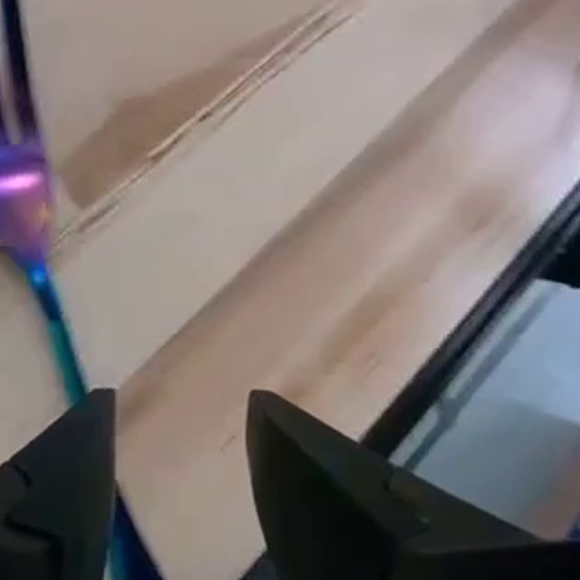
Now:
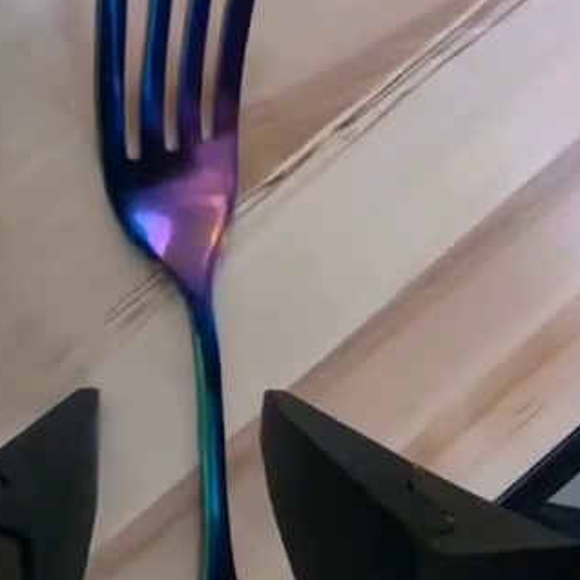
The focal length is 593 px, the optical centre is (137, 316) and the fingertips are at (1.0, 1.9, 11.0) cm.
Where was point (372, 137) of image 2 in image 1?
[226, 128]
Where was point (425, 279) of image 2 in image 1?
[274, 246]
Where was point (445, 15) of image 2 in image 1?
[266, 44]
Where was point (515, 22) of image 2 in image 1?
[316, 54]
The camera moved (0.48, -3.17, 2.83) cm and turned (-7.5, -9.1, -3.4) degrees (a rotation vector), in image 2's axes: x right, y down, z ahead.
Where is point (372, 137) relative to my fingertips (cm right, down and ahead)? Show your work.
In image 1: (226, 128)
Lens distortion: small
Corrected for the turn = (226, 128) rotated by (7.5, 9.1, 3.4) degrees = (348, 38)
Parallax in y = 38 - 137 = -99 px
Pixels from centre = 38 - 316 = -278 px
Depth = (focal length * move down - pixels from centre * move ahead) / parallax = (593 * (-3.17) - (-278) * 2.83) / (-99) = (-1879.81 - (-786.74)) / (-99) = -1093.07 / (-99) = 11.0 cm
Right of the camera = (x - centre x) * depth / focal length = (372 - 137) * 11.0 / 593 = 4.4 cm
Down from the camera = (y - centre y) * depth / focal length = (137 - 316) * 11.0 / 593 = -3.3 cm
Offset = (right, down, depth) - fingertips = (4.4, -3.3, 11.0) - (1.0, 1.9, 11.0) = (3.4, -5.2, 0.0) cm
Would the fingertips close on that exact spot? no
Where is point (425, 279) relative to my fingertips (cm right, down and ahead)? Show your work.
In image 1: (274, 246)
Lens distortion: small
Corrected for the turn = (274, 246) rotated by (7.5, 9.1, 3.4) degrees = (390, 171)
Parallax in y = 171 - 279 = -108 px
Pixels from centre = 171 - 316 = -145 px
Depth = (focal length * move down - pixels from centre * move ahead) / parallax = (593 * (-3.17) - (-145) * 2.83) / (-108) = (-1879.81 - (-410.35)) / (-108) = -1469.46 / (-108) = 13.6 cm
Right of the camera = (x - centre x) * depth / focal length = (425 - 137) * 13.6 / 593 = 6.6 cm
Down from the camera = (y - centre y) * depth / focal length = (279 - 316) * 13.6 / 593 = -0.8 cm
Offset = (right, down, depth) - fingertips = (6.6, -0.8, 13.6) - (1.0, 1.9, 11.0) = (5.6, -2.7, 2.6) cm
Would the fingertips close on that exact spot? no
